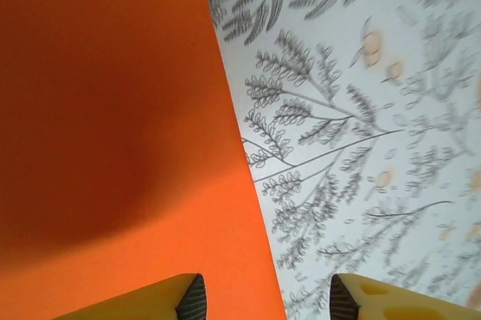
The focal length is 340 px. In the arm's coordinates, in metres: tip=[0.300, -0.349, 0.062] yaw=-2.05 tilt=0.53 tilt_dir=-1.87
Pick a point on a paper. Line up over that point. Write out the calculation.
Paper: pixel (112, 131)
Where the gripper would land: (216, 228)
Gap right in the image ~ -0.029 m
Gap up in the image ~ 0.041 m
Image right, in the arm's axes = (cos(yaw), sin(yaw)) = (cos(-2.05), sin(-2.05)) = (-0.461, -0.887)
Image up, in the arm's axes = (-sin(yaw), cos(yaw)) = (0.887, -0.461)
Move = gap right * image right + gap up * image up = -0.029 * (-0.461, -0.887) + 0.041 * (0.887, -0.461) = (0.050, 0.007) m
Target = tip + move = (0.300, -0.349) + (0.050, 0.007) = (0.350, -0.342) m
Length of the move = sqrt(0.050**2 + 0.007**2) = 0.050 m
Already lined up (within 0.02 m)? 0.050 >= 0.02, so no
